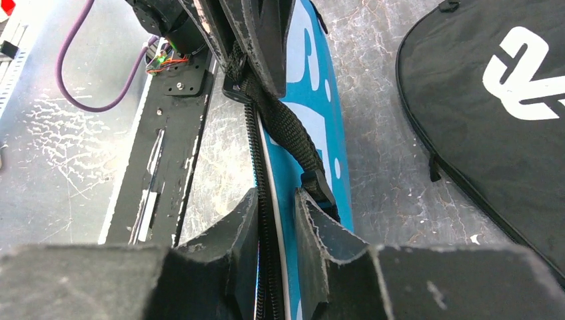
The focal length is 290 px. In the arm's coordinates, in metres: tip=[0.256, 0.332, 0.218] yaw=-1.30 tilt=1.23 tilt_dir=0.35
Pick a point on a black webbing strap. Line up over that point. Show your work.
Black webbing strap: pixel (244, 89)
Going straight down, the gripper lands at: (278, 193)
Gap right in the picture ≈ -0.006 m
Gap up in the picture ≈ 0.040 m
Picture right, in the arm's axes = (cos(yaw), sin(yaw)) = (cos(-1.30), sin(-1.30)) = (0.267, -0.964)
Picture up, in the arm's axes = (-sin(yaw), cos(yaw)) = (0.964, 0.267)
Move = gap right × picture right + gap up × picture up = -0.006 × (0.267, -0.964) + 0.040 × (0.964, 0.267) = (0.037, 0.016) m
Goal = tip + move = (0.256, 0.332) + (0.037, 0.016) = (0.293, 0.348) m
Distance to move = √(0.037² + 0.016²) = 0.040 m
Lined up before moving (within 0.02 m)? 0.040 ≥ 0.02, so no
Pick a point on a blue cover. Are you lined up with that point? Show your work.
Blue cover: pixel (310, 99)
Going straight down, the gripper lands at: (278, 193)
Gap right in the picture ≈ 0.016 m
Gap up in the picture ≈ 0.068 m
Picture right, in the arm's axes = (cos(yaw), sin(yaw)) = (cos(-1.30), sin(-1.30)) = (0.267, -0.964)
Picture up, in the arm's axes = (-sin(yaw), cos(yaw)) = (0.964, 0.267)
Move = gap right × picture right + gap up × picture up = 0.016 × (0.267, -0.964) + 0.068 × (0.964, 0.267) = (0.070, 0.003) m
Goal = tip + move = (0.256, 0.332) + (0.070, 0.003) = (0.326, 0.335) m
Distance to move = √(0.070² + 0.003²) = 0.070 m
Lined up (within 0.02 m)? 0.070 ≥ 0.02, so no
